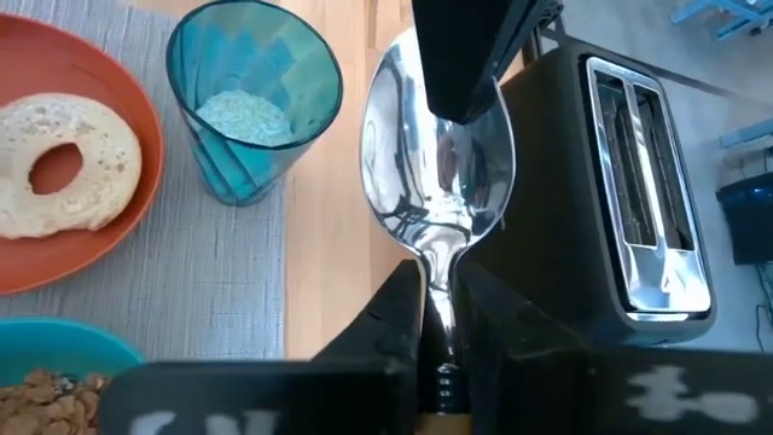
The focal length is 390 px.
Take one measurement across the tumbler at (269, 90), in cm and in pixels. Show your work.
Real size: about 9.0 cm
Opposite edges: (185, 118), (339, 67)
Apparent size = sqrt((339 - 185)^2 + (118 - 67)^2) = 162 px
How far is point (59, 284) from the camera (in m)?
0.27
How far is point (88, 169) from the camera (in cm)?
27.3
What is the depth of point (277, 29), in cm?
22.7
